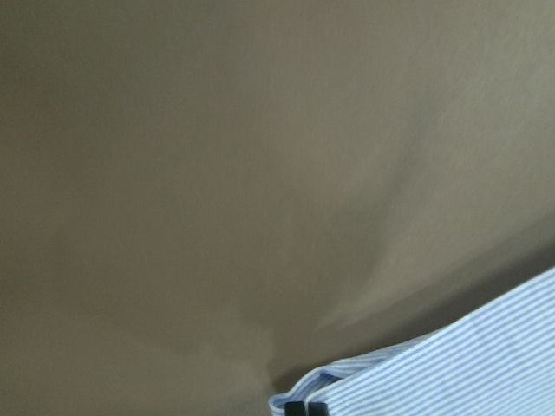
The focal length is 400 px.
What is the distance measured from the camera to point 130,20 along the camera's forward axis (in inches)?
6.05

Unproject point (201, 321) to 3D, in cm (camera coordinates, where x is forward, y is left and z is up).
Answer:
(16.4, 3.1, -4.5)

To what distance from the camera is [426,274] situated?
16.9cm

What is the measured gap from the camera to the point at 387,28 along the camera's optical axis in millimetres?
161

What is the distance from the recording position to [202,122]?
0.159 m

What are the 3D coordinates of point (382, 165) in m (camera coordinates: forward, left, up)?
(0.165, -0.043, 0.018)

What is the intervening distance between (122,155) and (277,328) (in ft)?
0.306

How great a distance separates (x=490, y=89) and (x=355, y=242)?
8.4 centimetres

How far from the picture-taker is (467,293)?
171 millimetres

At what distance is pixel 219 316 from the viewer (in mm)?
165

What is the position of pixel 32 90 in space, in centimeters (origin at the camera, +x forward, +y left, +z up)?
(15.3, 9.3, 4.6)

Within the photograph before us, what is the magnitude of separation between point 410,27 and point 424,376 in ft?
0.463

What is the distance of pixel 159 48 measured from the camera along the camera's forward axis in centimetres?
15.5

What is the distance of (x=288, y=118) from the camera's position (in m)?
0.161

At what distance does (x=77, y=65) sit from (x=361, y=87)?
11.0 cm

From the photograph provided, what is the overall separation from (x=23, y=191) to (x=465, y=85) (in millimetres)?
181

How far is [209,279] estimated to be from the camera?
164 mm

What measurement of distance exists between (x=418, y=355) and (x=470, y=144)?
0.089 metres
